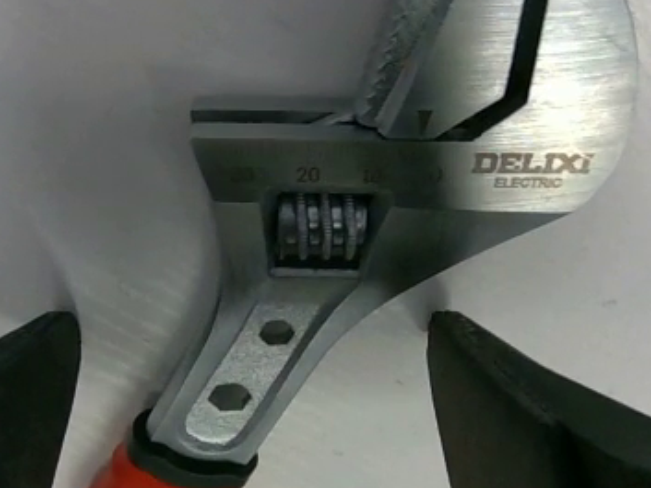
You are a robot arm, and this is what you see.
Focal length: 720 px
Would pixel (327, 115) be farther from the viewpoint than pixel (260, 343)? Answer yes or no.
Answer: no
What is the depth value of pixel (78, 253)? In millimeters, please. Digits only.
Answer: 135
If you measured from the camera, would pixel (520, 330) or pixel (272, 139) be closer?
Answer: pixel (272, 139)
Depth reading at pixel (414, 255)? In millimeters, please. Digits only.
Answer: 130
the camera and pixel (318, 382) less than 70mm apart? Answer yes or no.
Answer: no
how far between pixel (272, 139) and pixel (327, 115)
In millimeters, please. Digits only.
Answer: 10
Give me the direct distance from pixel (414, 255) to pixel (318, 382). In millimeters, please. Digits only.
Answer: 44
